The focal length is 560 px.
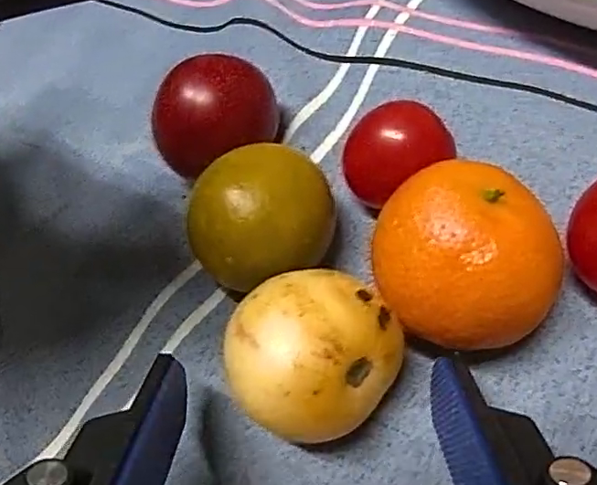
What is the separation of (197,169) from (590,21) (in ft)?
0.458

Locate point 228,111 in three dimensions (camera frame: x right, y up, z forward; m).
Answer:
(-0.021, 0.039, 0.164)

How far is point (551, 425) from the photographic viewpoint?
0.369 feet

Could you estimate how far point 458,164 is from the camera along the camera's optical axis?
12.2 centimetres

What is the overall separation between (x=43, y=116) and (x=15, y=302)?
10.8 cm

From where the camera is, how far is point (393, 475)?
0.116 meters

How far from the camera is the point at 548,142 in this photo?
6.24 inches

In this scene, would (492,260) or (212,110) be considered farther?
(212,110)

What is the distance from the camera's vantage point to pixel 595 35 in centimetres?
18.1

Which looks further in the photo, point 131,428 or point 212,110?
point 212,110

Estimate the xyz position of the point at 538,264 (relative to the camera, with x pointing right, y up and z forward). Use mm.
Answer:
(49, -5, 108)

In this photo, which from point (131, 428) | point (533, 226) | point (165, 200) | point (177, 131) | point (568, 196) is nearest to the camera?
point (131, 428)

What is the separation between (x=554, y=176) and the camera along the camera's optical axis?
151 millimetres

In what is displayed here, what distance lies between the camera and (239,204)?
135 mm

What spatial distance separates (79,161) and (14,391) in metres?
0.100

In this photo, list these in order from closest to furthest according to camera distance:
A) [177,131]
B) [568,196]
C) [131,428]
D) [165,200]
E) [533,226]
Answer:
[131,428] < [533,226] < [568,196] < [177,131] < [165,200]

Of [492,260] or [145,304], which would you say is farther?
[145,304]

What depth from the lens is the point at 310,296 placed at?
0.370ft

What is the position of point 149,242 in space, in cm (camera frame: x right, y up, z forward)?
(-4.8, 0.0, 17.8)

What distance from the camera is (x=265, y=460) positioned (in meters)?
0.126

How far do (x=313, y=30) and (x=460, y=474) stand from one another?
0.612 ft

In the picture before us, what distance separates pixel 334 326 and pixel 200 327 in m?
0.057
